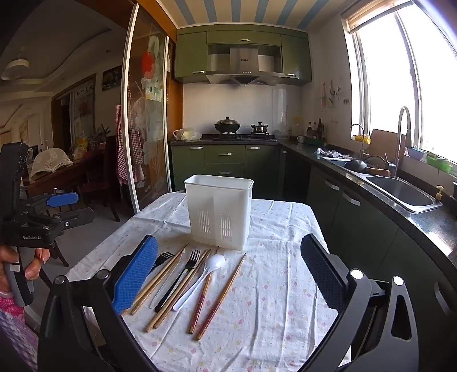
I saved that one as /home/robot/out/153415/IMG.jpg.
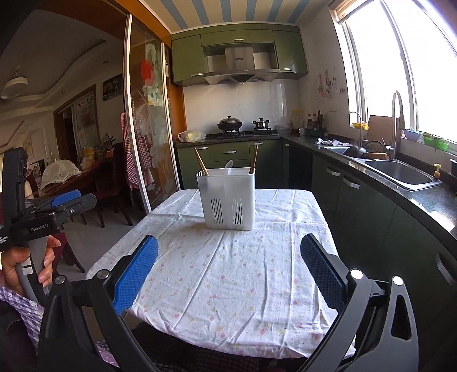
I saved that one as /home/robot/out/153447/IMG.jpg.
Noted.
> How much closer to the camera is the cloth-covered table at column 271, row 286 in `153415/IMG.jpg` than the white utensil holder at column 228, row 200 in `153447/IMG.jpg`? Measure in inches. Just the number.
5.7
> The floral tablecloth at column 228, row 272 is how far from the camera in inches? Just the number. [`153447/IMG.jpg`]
13.1
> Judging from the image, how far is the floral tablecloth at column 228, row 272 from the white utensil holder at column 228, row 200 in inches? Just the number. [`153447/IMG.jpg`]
6.8
